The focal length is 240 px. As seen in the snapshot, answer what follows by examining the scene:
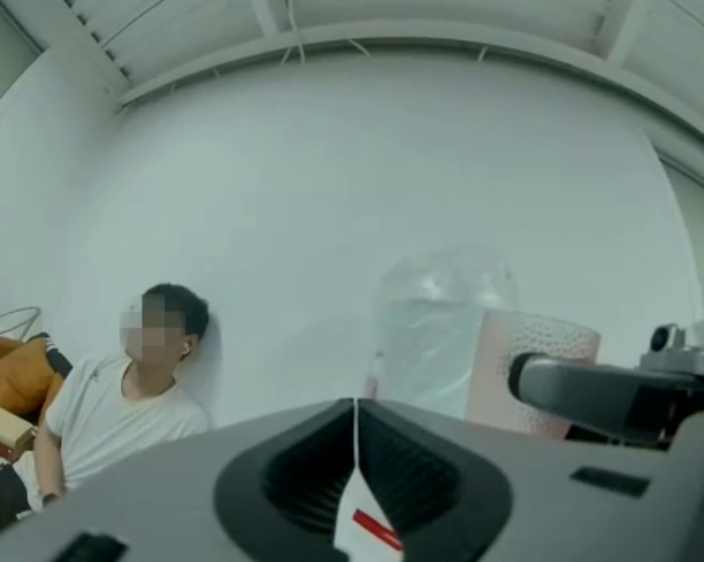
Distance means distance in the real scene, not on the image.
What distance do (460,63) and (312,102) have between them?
0.832m

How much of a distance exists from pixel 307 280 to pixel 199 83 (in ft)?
6.284

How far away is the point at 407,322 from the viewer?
1.166 feet

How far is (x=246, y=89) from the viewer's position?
1169 mm

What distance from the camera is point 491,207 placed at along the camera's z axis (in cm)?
67.8

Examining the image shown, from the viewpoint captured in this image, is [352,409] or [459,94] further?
[459,94]

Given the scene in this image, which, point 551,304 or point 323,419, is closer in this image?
point 323,419

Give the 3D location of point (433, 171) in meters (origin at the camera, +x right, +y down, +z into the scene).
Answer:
(0.274, -0.369, 0.756)

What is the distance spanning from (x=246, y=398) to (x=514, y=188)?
1.046 metres

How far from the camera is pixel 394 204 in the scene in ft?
2.410

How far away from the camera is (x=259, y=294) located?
0.703 m

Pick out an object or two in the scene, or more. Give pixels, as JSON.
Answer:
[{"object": "cup", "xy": [493, 375]}, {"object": "bottle", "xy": [444, 338]}]

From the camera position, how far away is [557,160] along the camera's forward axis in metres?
0.702

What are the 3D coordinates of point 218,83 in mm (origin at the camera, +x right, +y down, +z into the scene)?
(-925, -1361, 1285)

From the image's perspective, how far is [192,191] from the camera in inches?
36.53

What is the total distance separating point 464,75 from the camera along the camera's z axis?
3.070ft

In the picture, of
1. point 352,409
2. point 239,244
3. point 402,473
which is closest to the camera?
point 402,473

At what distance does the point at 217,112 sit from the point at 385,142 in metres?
1.052
